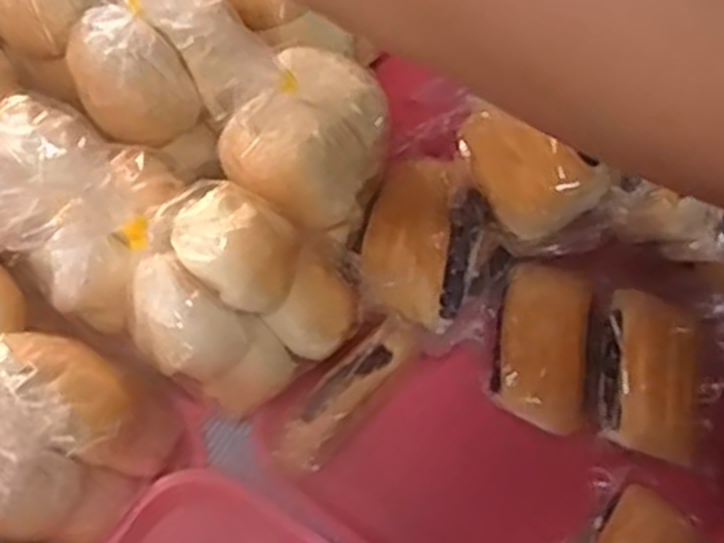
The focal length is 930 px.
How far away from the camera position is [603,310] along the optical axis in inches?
24.44

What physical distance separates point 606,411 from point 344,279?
18.7 cm

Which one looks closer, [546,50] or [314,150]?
[546,50]

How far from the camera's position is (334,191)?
0.558m

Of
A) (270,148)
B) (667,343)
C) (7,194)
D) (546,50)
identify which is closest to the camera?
(546,50)

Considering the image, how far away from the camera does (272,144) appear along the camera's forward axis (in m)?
0.533

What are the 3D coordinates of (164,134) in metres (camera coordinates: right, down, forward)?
(-0.124, -0.086, 0.589)

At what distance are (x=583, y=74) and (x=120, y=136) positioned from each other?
40.2 centimetres

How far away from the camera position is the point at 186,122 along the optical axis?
0.589 metres

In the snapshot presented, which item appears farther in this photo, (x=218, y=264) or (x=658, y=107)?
(x=218, y=264)

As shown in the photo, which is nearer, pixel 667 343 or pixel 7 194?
pixel 7 194

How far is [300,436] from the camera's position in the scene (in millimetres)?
539

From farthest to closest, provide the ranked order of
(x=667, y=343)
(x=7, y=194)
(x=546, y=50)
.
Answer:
(x=667, y=343)
(x=7, y=194)
(x=546, y=50)

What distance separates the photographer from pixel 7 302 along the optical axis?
538 millimetres

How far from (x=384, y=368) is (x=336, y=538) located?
115 mm

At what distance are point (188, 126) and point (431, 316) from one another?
0.197 m

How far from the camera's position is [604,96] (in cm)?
25.6

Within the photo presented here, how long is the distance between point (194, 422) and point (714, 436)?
1.089 ft

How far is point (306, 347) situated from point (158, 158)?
146 mm

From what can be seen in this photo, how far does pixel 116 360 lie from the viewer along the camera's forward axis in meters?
0.585

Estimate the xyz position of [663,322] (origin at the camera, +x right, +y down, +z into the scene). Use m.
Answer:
(0.196, 0.033, 0.605)

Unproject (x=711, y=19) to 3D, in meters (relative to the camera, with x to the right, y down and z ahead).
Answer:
(0.094, -0.068, 0.252)

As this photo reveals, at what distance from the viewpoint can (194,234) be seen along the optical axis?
0.513 m
